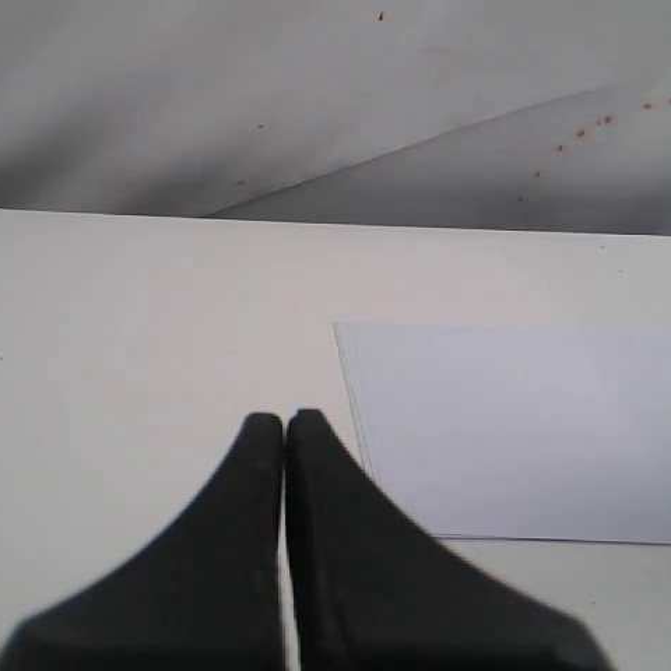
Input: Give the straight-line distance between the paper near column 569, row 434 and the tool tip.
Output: About 14.9 in.
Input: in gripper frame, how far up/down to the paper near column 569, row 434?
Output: Down: 6.4 in.
